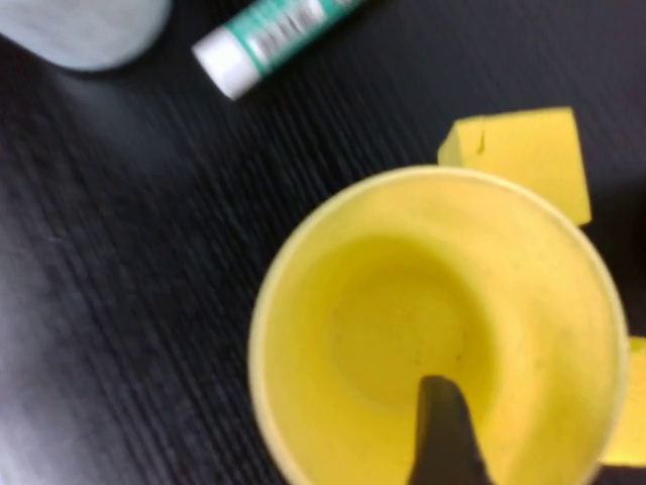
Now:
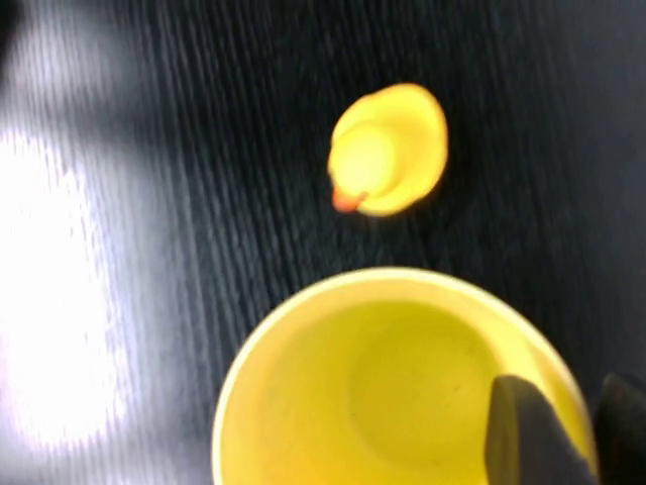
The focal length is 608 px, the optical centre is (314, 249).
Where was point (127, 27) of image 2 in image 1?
out of view
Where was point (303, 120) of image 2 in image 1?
out of view
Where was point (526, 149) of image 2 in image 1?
out of view
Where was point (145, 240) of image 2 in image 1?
out of view
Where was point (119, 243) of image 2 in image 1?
out of view
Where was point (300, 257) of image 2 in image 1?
out of view
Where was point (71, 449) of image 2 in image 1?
out of view
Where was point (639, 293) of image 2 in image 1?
out of view
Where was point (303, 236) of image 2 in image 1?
out of view
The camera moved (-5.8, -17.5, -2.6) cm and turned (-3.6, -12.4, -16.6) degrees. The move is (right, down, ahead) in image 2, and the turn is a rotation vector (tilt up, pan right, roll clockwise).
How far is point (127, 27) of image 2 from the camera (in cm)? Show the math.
Same point in image 1: out of view, so can't triangulate
Depth ≈ 33.4 cm
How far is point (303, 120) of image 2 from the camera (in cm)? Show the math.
Same point in image 1: out of view, so can't triangulate
Depth ≈ 31.0 cm
